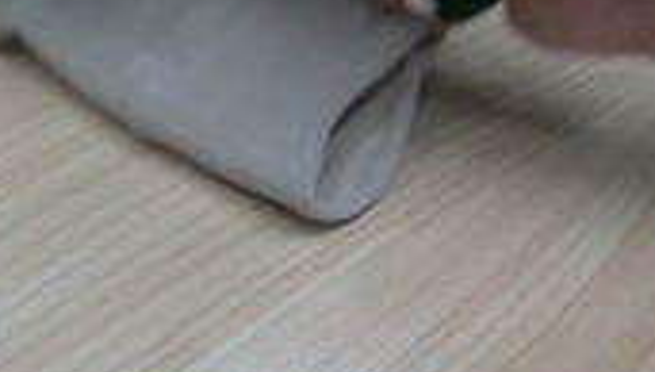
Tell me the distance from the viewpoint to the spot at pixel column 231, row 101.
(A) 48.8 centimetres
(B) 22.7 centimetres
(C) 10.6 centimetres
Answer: B
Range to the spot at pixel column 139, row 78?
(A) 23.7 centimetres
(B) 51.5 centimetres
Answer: A
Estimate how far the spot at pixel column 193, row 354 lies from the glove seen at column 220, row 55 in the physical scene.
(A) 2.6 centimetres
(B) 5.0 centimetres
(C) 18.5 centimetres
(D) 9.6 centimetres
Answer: D
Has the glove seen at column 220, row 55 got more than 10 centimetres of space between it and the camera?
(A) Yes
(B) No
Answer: A
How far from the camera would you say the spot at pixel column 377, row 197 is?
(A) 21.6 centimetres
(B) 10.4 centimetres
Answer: A
